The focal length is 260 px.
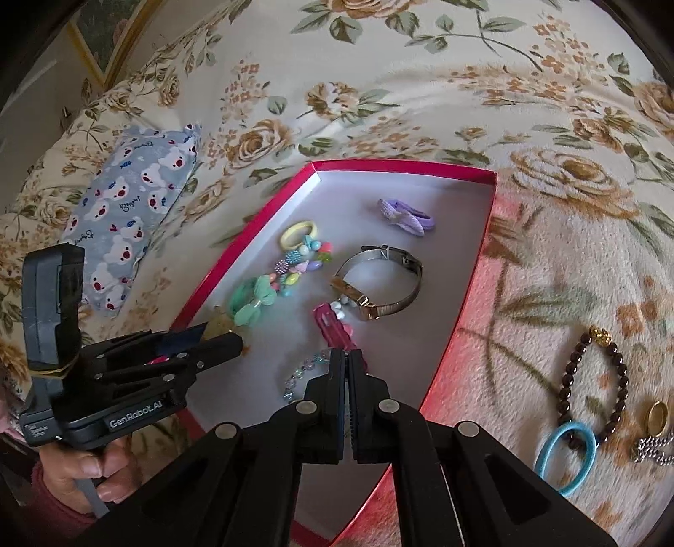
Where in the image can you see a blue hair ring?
(567, 459)

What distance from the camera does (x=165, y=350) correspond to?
0.17 metres

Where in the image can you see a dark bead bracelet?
[590,379]

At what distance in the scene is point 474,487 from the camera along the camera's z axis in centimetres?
4.4

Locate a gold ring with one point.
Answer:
[657,417]

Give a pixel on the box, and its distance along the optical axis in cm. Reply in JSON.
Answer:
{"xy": [449, 252], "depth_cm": 17.6}

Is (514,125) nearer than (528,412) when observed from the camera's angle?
No

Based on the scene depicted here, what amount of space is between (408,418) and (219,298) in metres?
0.22

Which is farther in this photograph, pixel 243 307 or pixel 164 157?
pixel 164 157

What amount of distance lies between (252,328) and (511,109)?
0.43 metres

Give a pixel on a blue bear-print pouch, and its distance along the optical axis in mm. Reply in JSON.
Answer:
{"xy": [127, 211], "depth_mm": 434}

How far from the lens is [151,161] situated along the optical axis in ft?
1.55

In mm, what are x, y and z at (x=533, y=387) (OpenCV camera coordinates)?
(105, 55, 107)

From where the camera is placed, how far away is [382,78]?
0.33m

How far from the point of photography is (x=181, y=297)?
0.29m

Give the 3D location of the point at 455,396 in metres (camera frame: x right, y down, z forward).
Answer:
(0.062, 0.060, 0.123)

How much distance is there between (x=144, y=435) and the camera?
0.19 metres

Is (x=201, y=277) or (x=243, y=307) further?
(x=201, y=277)

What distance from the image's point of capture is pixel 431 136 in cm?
27.9

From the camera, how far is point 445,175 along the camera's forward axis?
0.696 ft

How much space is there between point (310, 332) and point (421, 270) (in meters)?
0.09

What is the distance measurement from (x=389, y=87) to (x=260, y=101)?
263mm
